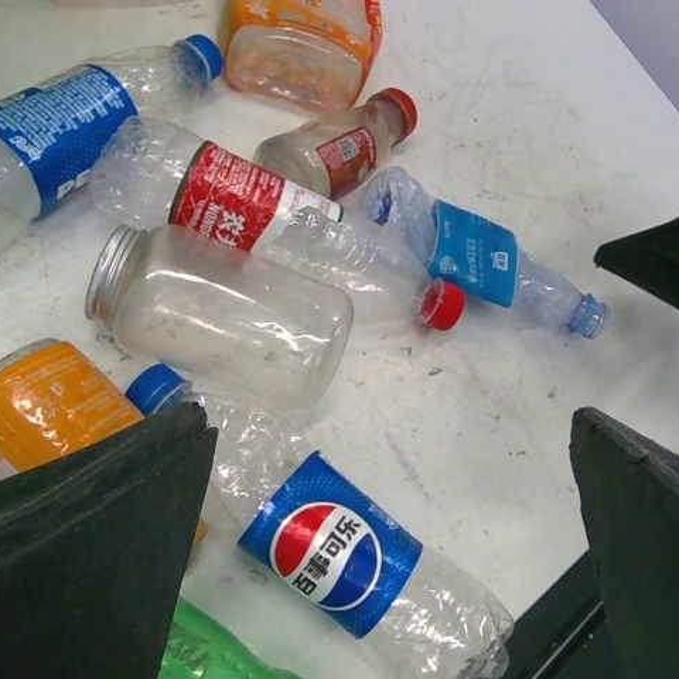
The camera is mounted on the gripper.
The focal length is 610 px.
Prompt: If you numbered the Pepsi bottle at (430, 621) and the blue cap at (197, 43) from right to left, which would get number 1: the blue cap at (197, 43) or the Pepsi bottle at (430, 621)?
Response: the Pepsi bottle

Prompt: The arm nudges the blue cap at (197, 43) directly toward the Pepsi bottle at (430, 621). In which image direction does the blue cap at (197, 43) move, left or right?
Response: right

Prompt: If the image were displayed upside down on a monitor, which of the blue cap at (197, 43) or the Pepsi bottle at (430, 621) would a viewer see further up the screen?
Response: the Pepsi bottle

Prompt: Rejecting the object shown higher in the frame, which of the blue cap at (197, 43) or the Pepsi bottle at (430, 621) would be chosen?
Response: the Pepsi bottle

